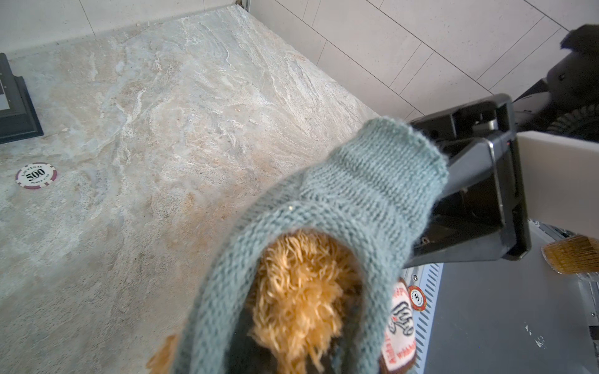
1. Range to the spot at pixel column 67, row 355? Reply in plain English.
That's 23 centimeters.
2. The spot at pixel column 294, row 305 and the spot at pixel column 133, row 359: which of them is farther from the lens? Reply in plain English.
Probably the spot at pixel column 133, row 359.
3. Taking depth into account, what's the distance between the spot at pixel column 67, row 355 and the spot at pixel column 294, row 305? Reply in plain English.
Approximately 32 centimeters.
4. closer one? the spot at pixel column 67, row 272 / the spot at pixel column 244, row 193
Reply in plain English.
The spot at pixel column 67, row 272, it seems.
5. I need to know if the spot at pixel column 416, row 79 is closer than 100 centimeters to the camera. Write 1 for yes and 0 for no.
1
6. Distance between the spot at pixel column 133, row 359 and the spot at pixel column 244, row 193 please
Reply in plain English.
Straight line: 25 centimeters.
